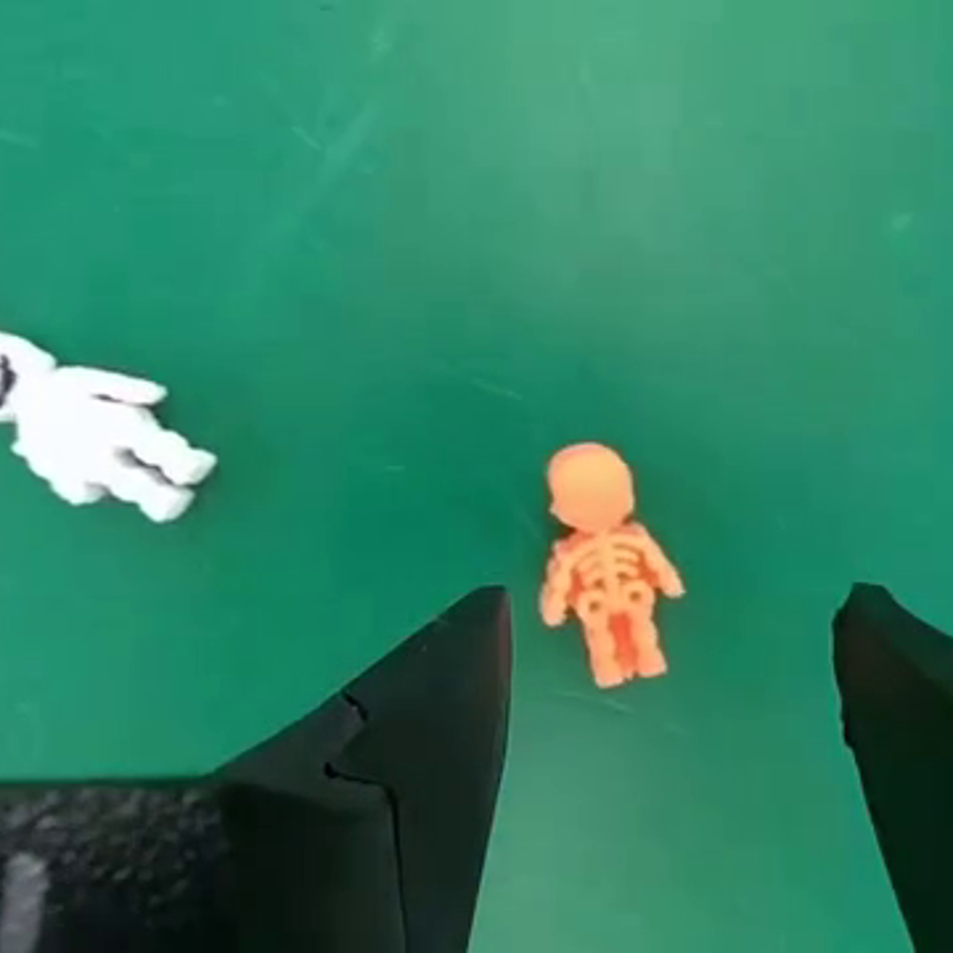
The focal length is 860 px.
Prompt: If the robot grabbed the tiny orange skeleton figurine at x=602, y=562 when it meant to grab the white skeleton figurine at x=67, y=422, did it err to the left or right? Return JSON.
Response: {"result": "right"}

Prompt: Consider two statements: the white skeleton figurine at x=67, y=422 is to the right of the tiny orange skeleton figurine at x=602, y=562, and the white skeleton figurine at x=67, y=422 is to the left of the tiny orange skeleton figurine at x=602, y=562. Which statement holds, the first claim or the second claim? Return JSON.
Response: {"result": "the second claim"}

